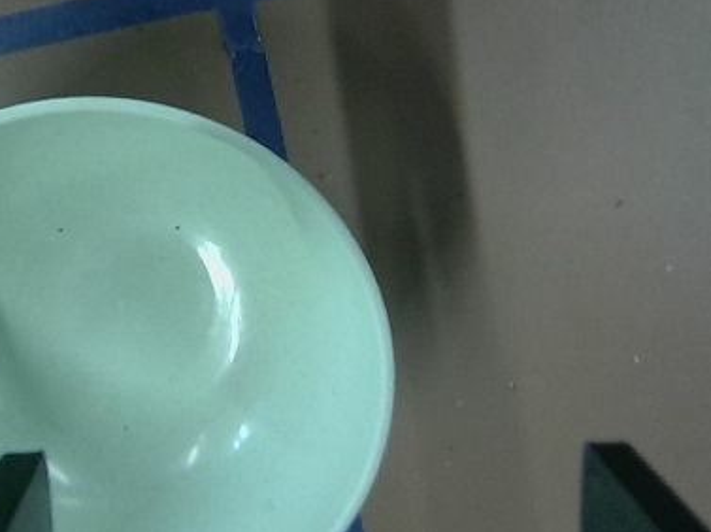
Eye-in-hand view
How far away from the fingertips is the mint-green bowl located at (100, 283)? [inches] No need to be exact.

Straight-line range from the fingertips to the mint-green bowl located at (100, 283): 4 in.

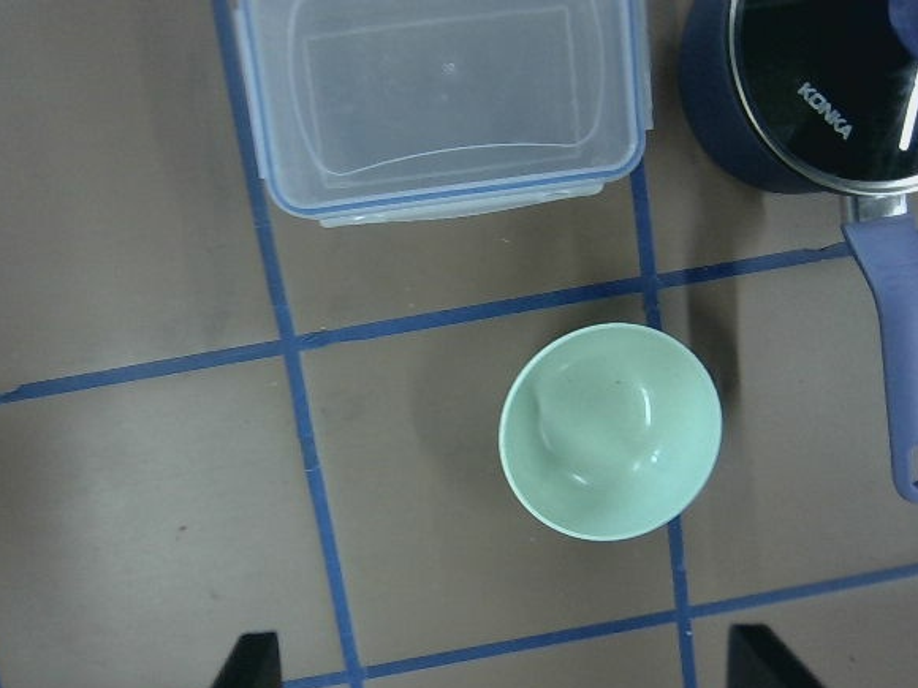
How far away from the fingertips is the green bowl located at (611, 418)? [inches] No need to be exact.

Straight-line range from the fingertips to the green bowl located at (611, 418): 13 in.

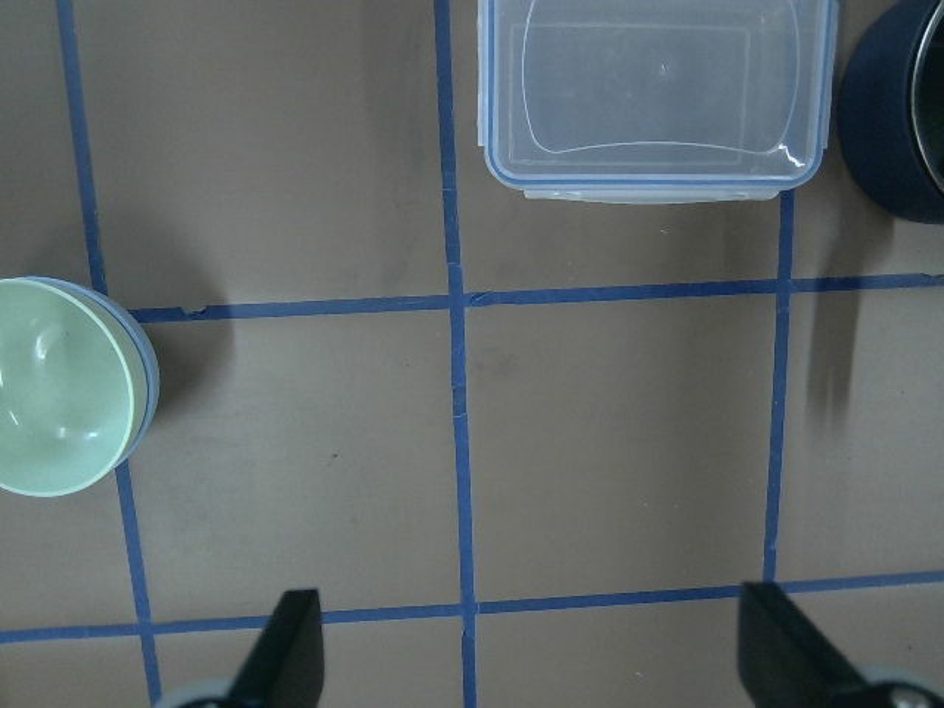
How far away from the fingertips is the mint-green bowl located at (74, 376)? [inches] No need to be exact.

Straight-line range from the fingertips to the mint-green bowl located at (74, 376): 17 in.

